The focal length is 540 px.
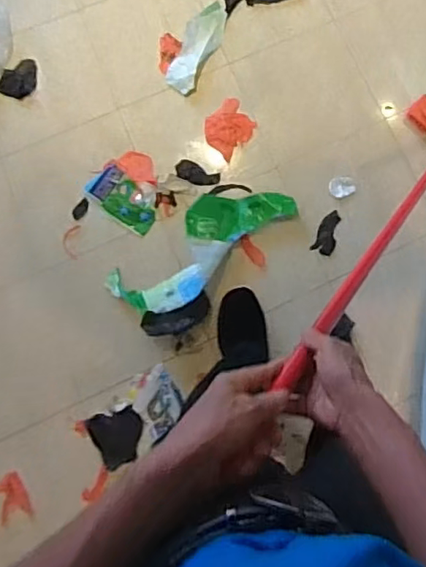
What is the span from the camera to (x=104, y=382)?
1.294m

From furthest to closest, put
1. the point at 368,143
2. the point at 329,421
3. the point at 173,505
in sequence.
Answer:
the point at 368,143, the point at 329,421, the point at 173,505

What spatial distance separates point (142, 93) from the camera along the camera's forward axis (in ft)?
4.195

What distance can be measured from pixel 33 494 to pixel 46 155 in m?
0.703

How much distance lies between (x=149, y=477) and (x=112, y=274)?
873mm

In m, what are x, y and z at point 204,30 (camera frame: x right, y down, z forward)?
(-0.029, -0.627, 1.243)

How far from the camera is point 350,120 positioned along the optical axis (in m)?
1.217

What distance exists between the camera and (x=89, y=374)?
4.282 feet

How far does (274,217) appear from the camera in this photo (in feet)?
4.063

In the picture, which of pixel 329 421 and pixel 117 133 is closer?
pixel 329 421

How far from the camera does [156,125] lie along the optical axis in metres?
1.280

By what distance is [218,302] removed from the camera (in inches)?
49.32

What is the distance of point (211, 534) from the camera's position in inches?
17.52

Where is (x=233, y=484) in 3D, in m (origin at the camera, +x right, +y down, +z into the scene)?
(0.023, 0.157, 0.516)

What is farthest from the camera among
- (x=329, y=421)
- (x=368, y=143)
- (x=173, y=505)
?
(x=368, y=143)

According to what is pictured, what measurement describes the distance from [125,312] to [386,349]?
582 millimetres

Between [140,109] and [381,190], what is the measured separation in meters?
0.614

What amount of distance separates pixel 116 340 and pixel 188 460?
0.839 meters

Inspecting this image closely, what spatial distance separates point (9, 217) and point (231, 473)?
1007 millimetres

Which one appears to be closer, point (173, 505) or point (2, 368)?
point (173, 505)

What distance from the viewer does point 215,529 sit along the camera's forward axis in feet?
1.458

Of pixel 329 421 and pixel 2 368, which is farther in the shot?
pixel 2 368

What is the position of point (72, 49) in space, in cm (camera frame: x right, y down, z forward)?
(-34.9, -57.9, 129.5)
